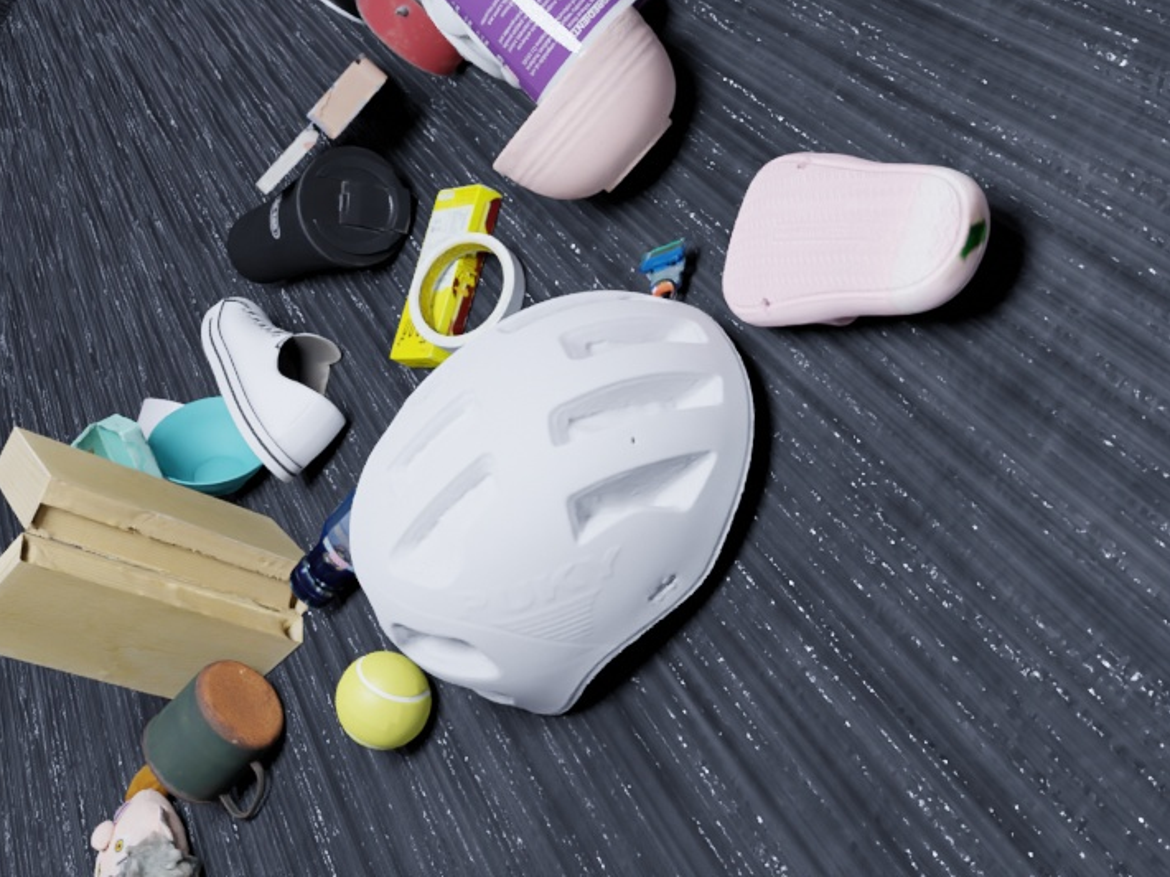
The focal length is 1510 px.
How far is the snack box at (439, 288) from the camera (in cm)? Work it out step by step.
Edge pixels: (476, 183), (419, 369)
Physical size across the view ~ 15.6 cm
Size in the image = sqrt((476 - 419)**2 + (369 - 183)**2) = 195 px
Depth = focal length * physical size / size in the image = 1510 * 15.6 / 195 = 120.8 cm
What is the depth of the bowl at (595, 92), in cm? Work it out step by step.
Edge pixels: (653, 31), (517, 185)
Physical size across the view ~ 14.4 cm
Size in the image = sqrt((653 - 517)**2 + (185 - 31)**2) = 205 px
Depth = focal length * physical size / size in the image = 1510 * 14.4 / 205 = 106.1 cm
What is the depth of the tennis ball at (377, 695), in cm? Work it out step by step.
Edge pixels: (383, 650), (383, 751)
Physical size across the view ~ 6.9 cm
Size in the image = 751 - 650 = 101 px
Depth = focal length * physical size / size in the image = 1510 * 6.9 / 101 = 103.2 cm
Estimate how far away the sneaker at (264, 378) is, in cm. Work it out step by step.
Edge pixels: (222, 299), (311, 464)
Physical size across the view ~ 16.7 cm
Size in the image = sqrt((311 - 222)**2 + (464 - 299)**2) = 187 px
Depth = focal length * physical size / size in the image = 1510 * 16.7 / 187 = 134.9 cm
